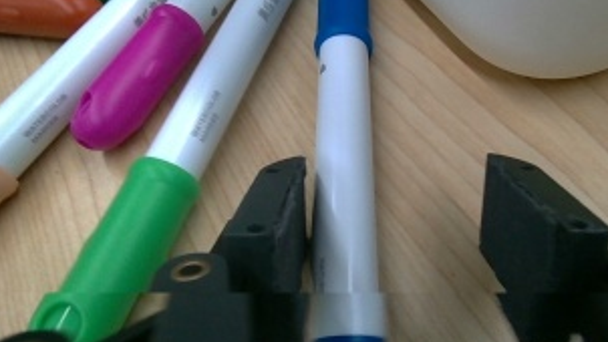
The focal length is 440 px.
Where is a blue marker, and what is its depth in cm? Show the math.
Location: (345, 149)
Endpoints: (315, 168), (373, 168)
Span in the image = 373 - 315 = 58 px
True span ~ 1.2 cm
Depth = focal length * true span / span in the image = 440 * 1.2 / 58 = 9.1 cm
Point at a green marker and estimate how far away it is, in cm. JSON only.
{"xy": [194, 149], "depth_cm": 11.0}
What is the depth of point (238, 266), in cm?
6.6
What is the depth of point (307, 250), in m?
0.091
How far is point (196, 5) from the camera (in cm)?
13.4
